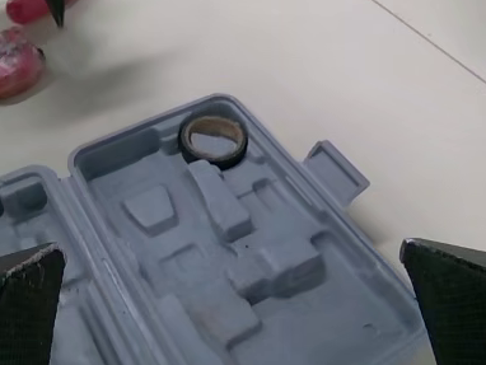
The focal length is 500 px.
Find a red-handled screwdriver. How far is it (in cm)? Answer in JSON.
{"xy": [27, 6], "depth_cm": 40.7}
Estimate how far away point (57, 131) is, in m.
0.35
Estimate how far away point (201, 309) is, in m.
0.26
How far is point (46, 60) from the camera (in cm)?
39.6
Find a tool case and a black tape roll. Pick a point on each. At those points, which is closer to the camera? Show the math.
Tool case: at (230, 305), depth ≈ 25.7 cm
Black tape roll: at (210, 125), depth ≈ 33.0 cm
Compare the depths: 25.7 < 33.0
Closer: tool case
